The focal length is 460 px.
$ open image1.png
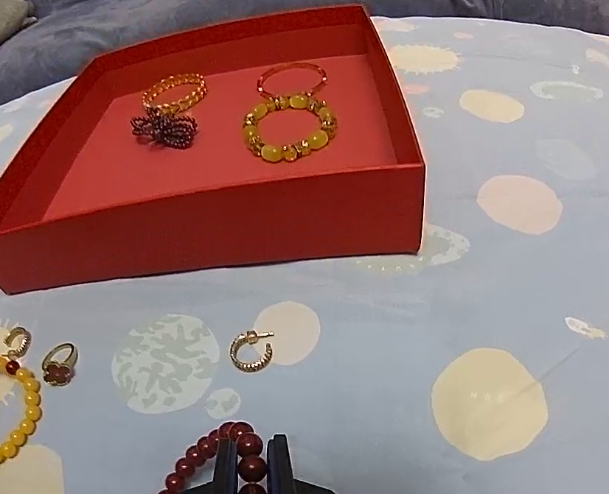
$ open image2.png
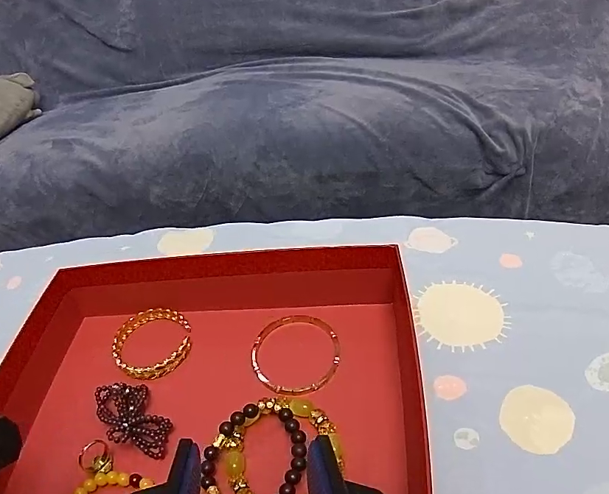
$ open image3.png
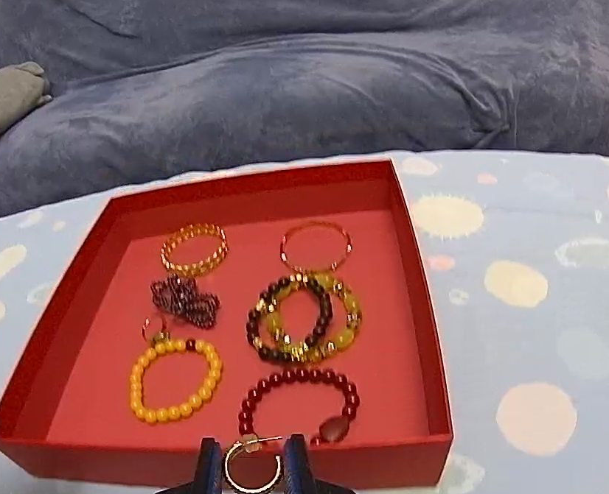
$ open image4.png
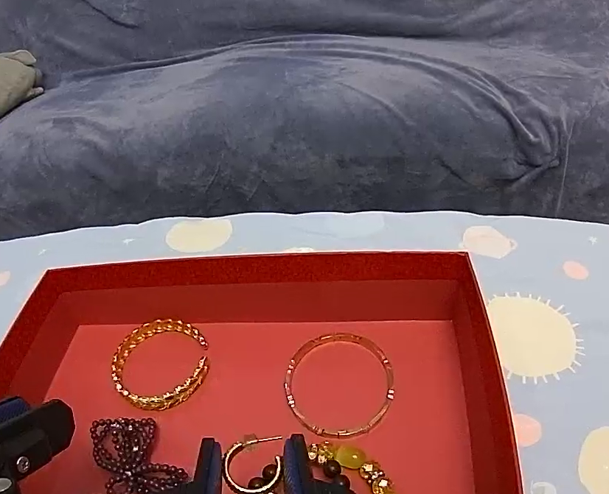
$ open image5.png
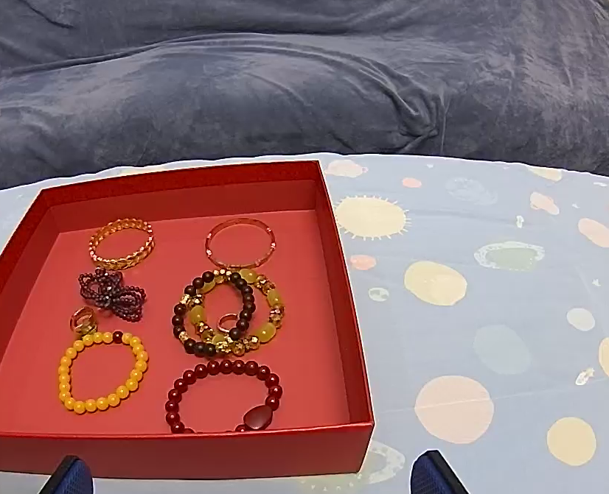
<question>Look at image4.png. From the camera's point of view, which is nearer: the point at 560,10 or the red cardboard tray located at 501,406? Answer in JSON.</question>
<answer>{"value": "red cardboard tray located at 501,406"}</answer>
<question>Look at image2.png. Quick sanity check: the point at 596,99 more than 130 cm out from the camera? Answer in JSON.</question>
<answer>{"value": false}</answer>
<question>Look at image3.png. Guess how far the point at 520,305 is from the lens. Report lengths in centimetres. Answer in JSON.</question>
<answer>{"value_cm": 28.0}</answer>
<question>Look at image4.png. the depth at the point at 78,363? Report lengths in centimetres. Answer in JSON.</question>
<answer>{"value_cm": 24.6}</answer>
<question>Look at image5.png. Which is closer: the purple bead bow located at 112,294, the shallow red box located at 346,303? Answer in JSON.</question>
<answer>{"value": "shallow red box"}</answer>
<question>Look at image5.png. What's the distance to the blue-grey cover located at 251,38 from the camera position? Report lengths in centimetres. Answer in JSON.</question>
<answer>{"value_cm": 104.3}</answer>
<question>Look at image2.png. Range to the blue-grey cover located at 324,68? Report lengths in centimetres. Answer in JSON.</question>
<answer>{"value_cm": 94.5}</answer>
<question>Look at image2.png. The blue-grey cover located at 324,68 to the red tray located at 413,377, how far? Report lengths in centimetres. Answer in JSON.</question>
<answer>{"value_cm": 86.5}</answer>
